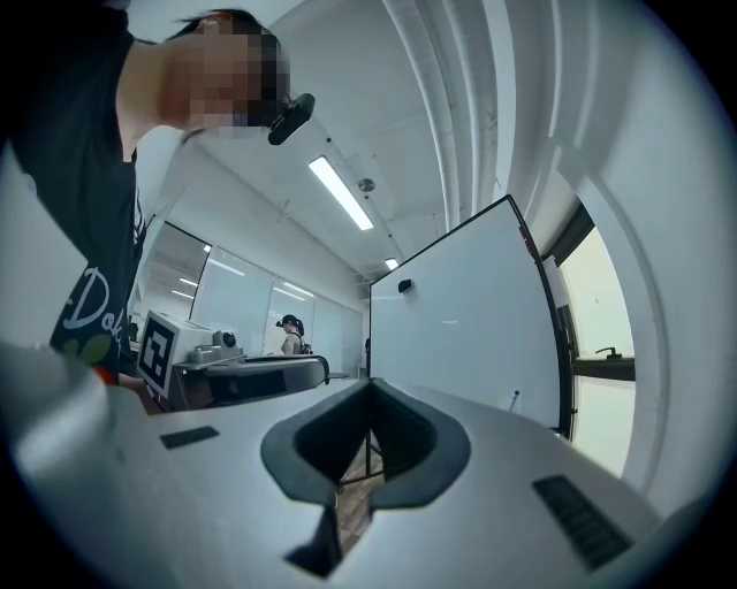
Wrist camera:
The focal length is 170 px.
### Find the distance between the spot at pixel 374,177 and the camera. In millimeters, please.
2178 millimeters

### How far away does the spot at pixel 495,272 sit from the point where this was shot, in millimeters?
613 millimeters

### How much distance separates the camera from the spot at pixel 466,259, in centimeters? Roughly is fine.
74 centimeters

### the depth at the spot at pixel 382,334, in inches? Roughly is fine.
49 inches

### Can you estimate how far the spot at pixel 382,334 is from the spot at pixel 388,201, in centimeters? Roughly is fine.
220 centimeters

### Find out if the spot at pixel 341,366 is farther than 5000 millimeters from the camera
no

